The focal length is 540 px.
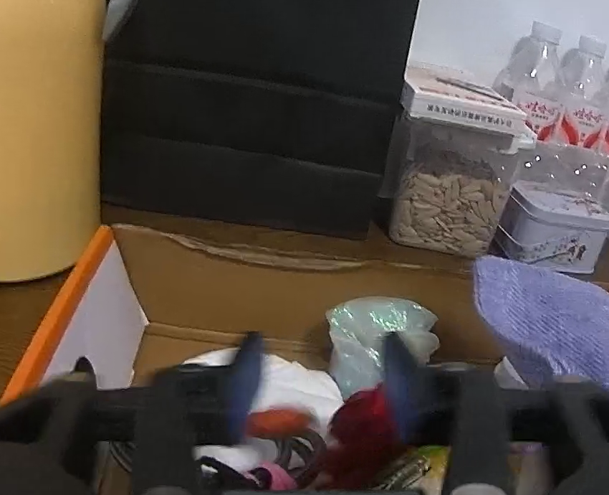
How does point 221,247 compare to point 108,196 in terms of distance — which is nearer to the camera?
point 221,247

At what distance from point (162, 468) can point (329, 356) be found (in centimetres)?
25.8

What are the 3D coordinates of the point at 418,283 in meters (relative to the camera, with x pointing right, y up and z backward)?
(0.066, -0.022, -0.309)

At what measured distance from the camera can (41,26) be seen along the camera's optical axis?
0.890ft

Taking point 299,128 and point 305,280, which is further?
point 299,128

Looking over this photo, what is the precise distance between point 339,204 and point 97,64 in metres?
0.24

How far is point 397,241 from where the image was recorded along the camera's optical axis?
0.49 meters

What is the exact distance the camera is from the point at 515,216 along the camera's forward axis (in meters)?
0.49

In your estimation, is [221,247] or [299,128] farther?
[299,128]

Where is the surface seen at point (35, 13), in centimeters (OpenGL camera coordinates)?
(-16.1, 13.5, -26.6)

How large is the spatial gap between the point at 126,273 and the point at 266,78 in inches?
8.31

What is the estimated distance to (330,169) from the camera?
0.45 metres

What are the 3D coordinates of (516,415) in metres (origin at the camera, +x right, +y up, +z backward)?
(0.039, -0.032, -0.091)

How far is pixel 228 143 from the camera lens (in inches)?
17.55

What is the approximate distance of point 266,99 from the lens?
43.0 centimetres

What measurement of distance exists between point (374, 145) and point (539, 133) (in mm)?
200

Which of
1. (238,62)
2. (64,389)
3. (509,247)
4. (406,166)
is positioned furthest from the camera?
(509,247)

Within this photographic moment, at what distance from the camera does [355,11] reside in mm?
396

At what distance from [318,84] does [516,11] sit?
257mm

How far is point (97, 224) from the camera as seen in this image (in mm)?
390

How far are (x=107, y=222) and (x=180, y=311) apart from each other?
6.64 inches

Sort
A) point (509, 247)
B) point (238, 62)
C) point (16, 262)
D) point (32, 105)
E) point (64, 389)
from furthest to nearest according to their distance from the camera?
point (509, 247) → point (238, 62) → point (16, 262) → point (32, 105) → point (64, 389)

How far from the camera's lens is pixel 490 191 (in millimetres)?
454
